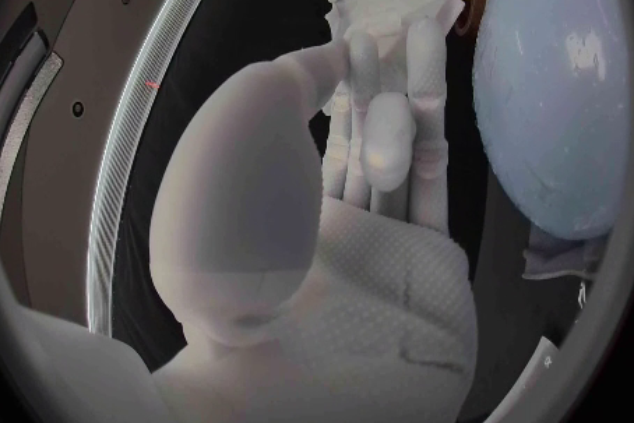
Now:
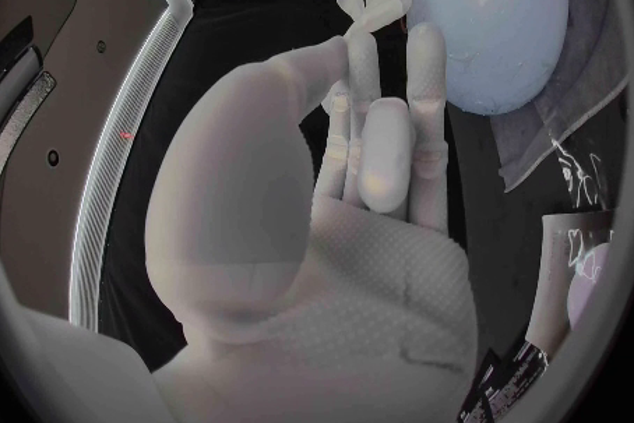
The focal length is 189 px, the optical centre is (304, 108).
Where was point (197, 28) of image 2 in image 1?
out of view
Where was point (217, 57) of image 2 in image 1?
[245, 12]
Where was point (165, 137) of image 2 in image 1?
[188, 89]
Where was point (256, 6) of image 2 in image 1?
out of view
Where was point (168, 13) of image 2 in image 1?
out of view
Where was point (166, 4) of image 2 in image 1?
out of view
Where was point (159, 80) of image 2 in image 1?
[186, 29]
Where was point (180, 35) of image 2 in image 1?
out of view
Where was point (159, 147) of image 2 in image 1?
[182, 99]
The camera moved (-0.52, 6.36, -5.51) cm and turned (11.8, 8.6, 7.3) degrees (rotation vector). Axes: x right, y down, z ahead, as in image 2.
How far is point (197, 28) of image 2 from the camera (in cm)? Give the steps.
Same point in image 1: out of view, so can't triangulate
Depth ~ 123.6 cm
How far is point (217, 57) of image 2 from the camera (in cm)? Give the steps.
Same point in image 1: (245, 12)
Lens distortion: too large to triangulate
Depth ~ 102.9 cm
